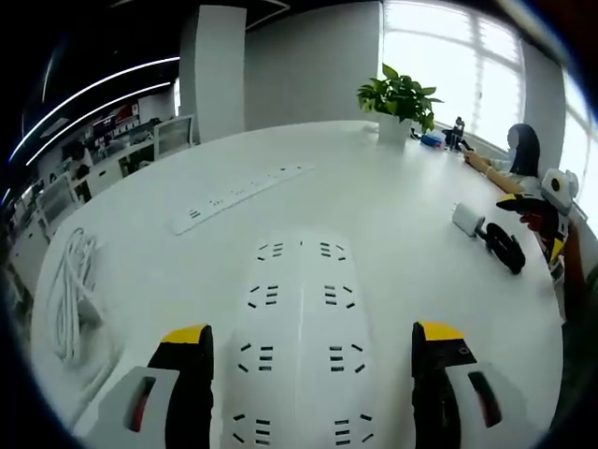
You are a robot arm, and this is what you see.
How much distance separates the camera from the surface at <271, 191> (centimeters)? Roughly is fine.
31 centimeters

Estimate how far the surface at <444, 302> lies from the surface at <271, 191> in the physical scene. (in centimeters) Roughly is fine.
28 centimeters

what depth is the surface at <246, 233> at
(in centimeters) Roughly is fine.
23 centimeters

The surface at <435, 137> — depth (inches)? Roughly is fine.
32 inches

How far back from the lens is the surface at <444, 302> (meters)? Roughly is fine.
0.15 meters

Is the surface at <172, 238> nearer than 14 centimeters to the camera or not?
nope

